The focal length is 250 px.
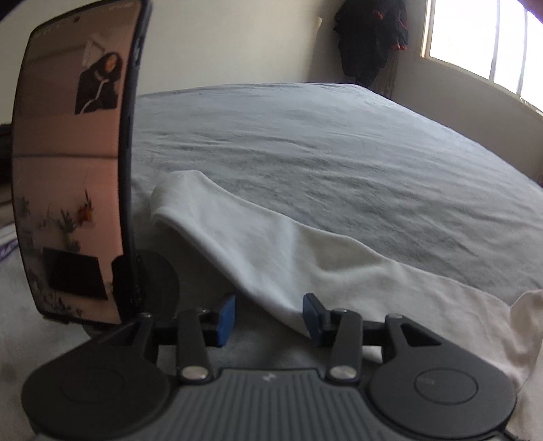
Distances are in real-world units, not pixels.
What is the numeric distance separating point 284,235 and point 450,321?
156 mm

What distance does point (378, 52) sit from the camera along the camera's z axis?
1.49 metres

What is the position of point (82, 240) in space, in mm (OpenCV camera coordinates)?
(-83, 0, 90)

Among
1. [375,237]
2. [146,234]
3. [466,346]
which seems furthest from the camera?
[375,237]

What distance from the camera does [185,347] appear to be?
7.2 cm

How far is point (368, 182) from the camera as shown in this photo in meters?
0.31

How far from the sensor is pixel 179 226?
6.97 inches

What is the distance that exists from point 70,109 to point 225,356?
0.15m

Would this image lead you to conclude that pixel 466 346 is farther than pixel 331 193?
No

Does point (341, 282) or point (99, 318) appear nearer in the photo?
point (99, 318)

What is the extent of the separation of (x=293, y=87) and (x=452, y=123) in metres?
1.66

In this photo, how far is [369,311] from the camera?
162 mm

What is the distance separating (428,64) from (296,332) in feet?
8.26

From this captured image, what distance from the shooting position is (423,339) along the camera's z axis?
0.243 feet

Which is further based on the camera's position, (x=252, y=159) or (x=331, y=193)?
(x=252, y=159)

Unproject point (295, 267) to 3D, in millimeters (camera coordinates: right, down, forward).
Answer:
(20, 21, 189)

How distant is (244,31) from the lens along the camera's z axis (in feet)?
3.91

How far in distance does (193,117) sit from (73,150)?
465 mm

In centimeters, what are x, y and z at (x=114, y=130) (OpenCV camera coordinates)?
(-6.0, -4.2, 7.9)

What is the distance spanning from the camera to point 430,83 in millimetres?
1585

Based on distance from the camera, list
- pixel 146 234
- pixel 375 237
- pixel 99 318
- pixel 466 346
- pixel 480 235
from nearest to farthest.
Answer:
1. pixel 99 318
2. pixel 466 346
3. pixel 146 234
4. pixel 375 237
5. pixel 480 235

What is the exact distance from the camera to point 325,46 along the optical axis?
1662 mm

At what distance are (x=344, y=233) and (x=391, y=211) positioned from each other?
86mm
